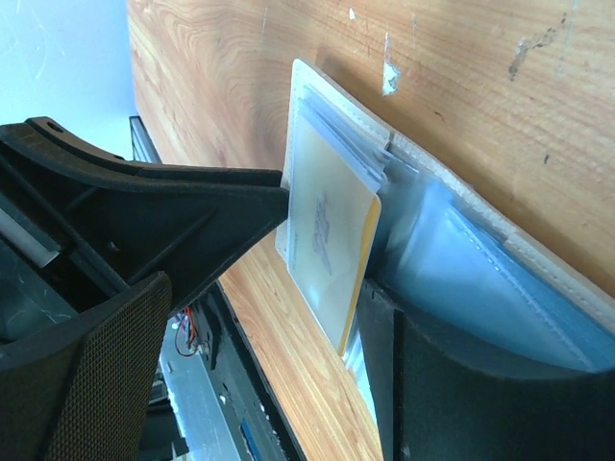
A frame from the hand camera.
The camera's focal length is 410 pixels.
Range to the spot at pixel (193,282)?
184 millimetres.
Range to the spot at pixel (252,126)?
229 millimetres.
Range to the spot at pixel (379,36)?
131 millimetres.
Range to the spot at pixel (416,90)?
122 millimetres.
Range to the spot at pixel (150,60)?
428 millimetres.
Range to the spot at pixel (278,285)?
240 millimetres.
